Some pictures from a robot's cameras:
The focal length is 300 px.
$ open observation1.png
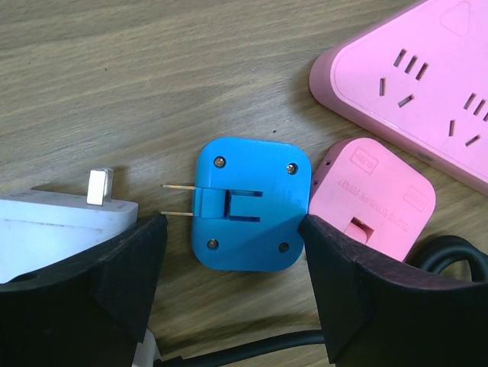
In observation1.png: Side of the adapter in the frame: right.
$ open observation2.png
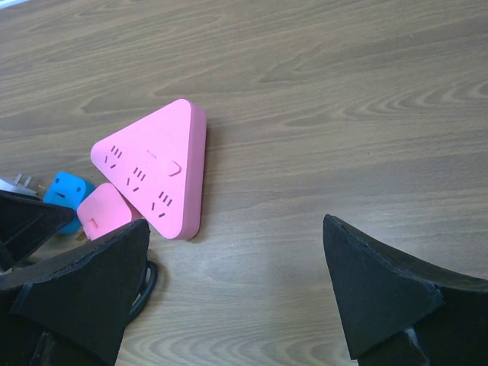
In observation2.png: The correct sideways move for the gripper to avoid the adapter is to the right.
